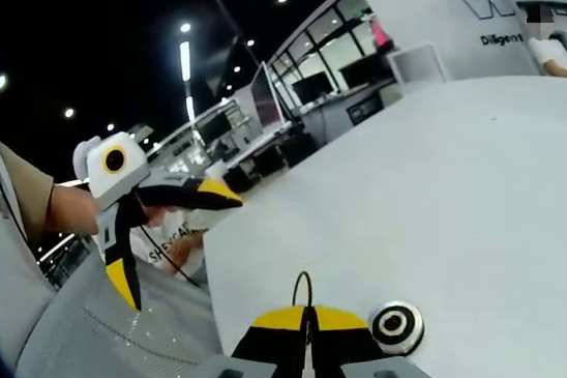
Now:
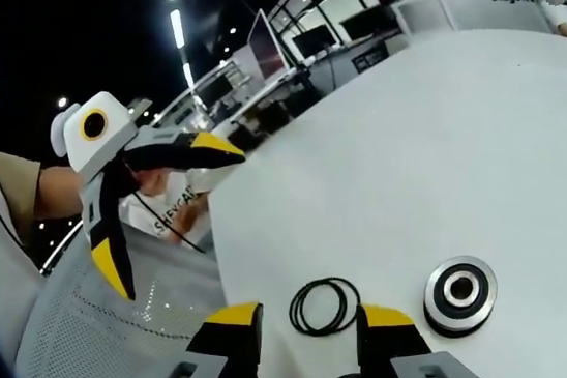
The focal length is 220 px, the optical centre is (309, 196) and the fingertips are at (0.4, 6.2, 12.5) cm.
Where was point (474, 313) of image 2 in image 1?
[401, 341]
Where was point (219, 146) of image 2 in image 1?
[221, 192]
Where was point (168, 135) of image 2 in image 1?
[178, 178]
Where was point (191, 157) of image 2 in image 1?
[197, 200]
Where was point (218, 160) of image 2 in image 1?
[220, 203]
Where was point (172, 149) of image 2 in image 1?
[181, 191]
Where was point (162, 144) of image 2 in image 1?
[173, 186]
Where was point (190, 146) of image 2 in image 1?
[197, 190]
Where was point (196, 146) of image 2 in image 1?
[201, 190]
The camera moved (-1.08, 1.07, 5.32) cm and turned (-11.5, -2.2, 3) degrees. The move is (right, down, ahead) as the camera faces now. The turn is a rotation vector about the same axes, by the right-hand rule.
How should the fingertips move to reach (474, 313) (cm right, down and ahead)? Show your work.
Match in image 1: (401, 341)
Lens distortion: too large to triangulate
Depth ≈ 7.2 cm
Right of the camera ≈ 8.1 cm
Down from the camera ≈ 5.7 cm
From the fingertips = (right, down, depth) − fingertips = (8.1, 5.7, 7.2) − (0.4, 6.2, 12.5) = (7.7, -0.5, -5.3) cm
Would the fingertips close on that exact spot? no
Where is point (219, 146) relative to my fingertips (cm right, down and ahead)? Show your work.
Match in image 1: (221, 192)
Lens distortion: too large to triangulate
Depth ≈ 15.9 cm
Right of the camera ≈ -7.0 cm
Down from the camera ≈ -3.9 cm
From the fingertips = (right, down, depth) − fingertips = (-7.0, -3.9, 15.9) − (0.4, 6.2, 12.5) = (-7.4, -10.1, 3.4) cm
Would the fingertips close on that exact spot? no
